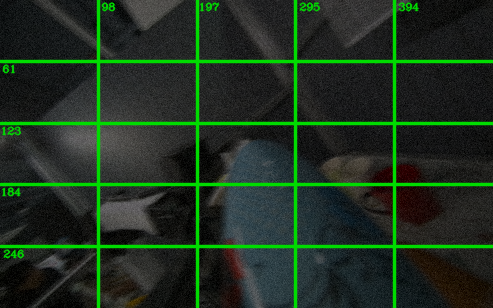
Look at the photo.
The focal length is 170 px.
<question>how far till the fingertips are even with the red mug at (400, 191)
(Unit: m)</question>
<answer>0.200 m</answer>
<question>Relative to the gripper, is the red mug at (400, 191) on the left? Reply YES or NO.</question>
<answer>NO</answer>
